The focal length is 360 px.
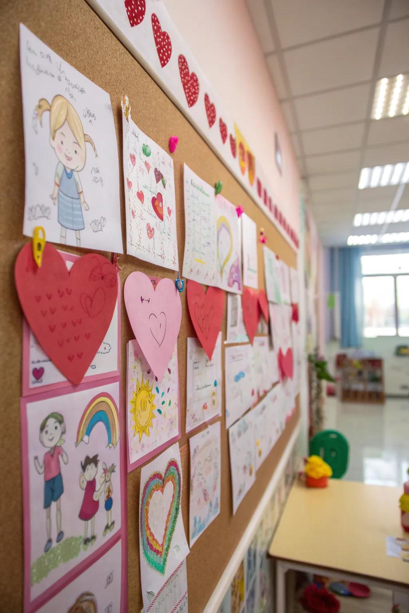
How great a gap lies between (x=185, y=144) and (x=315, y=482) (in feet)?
5.58

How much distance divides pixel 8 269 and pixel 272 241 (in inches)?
53.1

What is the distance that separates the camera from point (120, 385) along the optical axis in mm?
502

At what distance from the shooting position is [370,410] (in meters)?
5.74

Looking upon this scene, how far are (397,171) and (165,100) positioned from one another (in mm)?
3173

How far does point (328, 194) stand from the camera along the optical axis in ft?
12.1

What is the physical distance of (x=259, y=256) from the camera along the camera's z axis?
1302 millimetres

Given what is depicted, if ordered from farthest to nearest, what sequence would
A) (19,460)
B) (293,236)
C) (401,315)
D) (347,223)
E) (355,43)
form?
(401,315) > (347,223) > (293,236) > (355,43) > (19,460)

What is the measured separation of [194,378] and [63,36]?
1.88ft

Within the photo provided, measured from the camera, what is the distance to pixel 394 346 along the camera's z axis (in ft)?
21.8

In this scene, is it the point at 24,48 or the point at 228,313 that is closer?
the point at 24,48

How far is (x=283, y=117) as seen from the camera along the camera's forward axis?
2.22 metres

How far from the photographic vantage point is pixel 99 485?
17.8 inches

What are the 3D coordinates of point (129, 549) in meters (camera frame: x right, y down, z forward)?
(-0.11, 0.35, 0.52)

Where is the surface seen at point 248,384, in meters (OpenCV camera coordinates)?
(0.13, 0.24, 1.10)

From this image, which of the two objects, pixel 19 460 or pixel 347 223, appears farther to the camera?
pixel 347 223

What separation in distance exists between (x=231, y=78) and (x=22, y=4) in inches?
36.2

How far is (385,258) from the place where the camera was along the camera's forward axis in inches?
273

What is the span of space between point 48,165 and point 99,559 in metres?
0.47

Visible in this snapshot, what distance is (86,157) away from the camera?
17.4 inches

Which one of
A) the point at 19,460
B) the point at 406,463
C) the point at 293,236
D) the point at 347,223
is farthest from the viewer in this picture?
the point at 347,223

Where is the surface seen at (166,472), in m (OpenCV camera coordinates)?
(-0.06, 0.28, 0.62)

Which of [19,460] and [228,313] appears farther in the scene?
[228,313]
